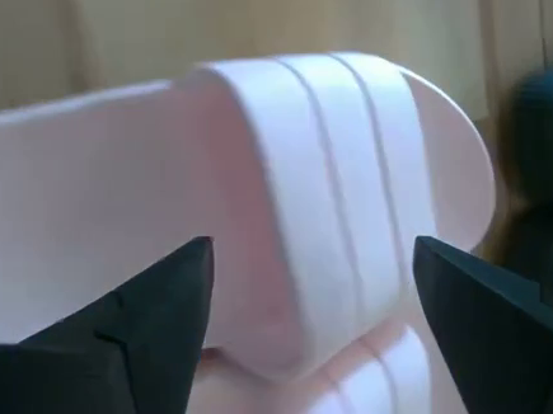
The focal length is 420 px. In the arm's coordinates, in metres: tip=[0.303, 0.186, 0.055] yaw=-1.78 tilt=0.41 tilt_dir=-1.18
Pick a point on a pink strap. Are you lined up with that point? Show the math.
Pink strap: pixel (324, 186)
Going straight down, the gripper lands at: (256, 209)
Gap right in the picture ≈ 0.009 m
Gap up in the picture ≈ 0.016 m
Picture right, in the arm's axes = (cos(yaw), sin(yaw)) = (cos(-1.78), sin(-1.78)) = (-0.208, -0.978)
Picture up, in the arm's axes = (-sin(yaw), cos(yaw)) = (0.978, -0.208)
Move = gap right · picture right + gap up · picture up = 0.009 · (-0.208, -0.978) + 0.016 · (0.978, -0.208) = (0.014, -0.012) m
Goal = tip + move = (0.303, 0.186) + (0.014, -0.012) = (0.317, 0.174) m
Length of the move = √(0.014² + (-0.012)²) = 0.018 m
Lined up (within 0.02 m)? 0.018 < 0.02, so yes
